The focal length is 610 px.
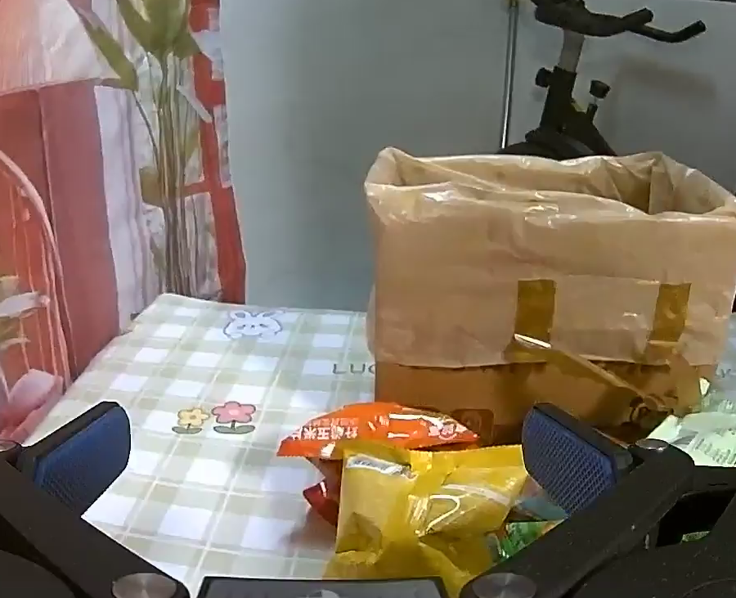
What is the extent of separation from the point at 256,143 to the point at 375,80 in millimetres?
401

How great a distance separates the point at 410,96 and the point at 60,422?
54.35 inches

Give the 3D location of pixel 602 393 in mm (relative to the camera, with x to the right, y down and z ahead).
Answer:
(189, 77, 465)

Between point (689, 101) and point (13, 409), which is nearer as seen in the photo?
point (13, 409)

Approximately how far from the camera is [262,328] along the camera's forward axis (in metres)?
0.73

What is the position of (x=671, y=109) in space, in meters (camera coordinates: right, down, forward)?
(0.860, -0.515, 1.509)

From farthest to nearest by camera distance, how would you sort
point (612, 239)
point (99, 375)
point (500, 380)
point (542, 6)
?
point (542, 6)
point (99, 375)
point (500, 380)
point (612, 239)

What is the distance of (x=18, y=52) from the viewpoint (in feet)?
1.65

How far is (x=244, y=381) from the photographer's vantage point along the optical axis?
62.0 cm

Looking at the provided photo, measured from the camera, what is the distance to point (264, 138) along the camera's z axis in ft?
4.57

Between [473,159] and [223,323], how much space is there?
1.184ft

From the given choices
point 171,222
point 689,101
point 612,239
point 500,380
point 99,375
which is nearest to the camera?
point 612,239

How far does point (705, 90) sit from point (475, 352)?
139.9 centimetres

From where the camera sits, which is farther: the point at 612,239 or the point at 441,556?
the point at 612,239

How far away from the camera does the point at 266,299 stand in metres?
1.54

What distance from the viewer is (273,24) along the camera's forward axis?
1322mm

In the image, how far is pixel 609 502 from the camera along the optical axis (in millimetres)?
80

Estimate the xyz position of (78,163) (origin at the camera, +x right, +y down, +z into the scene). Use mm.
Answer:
(-332, -155, 639)

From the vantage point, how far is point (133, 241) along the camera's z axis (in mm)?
782

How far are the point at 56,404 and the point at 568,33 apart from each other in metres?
1.43

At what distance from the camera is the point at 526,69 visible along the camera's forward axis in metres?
1.86

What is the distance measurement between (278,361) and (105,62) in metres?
0.42

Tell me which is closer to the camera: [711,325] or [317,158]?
[711,325]
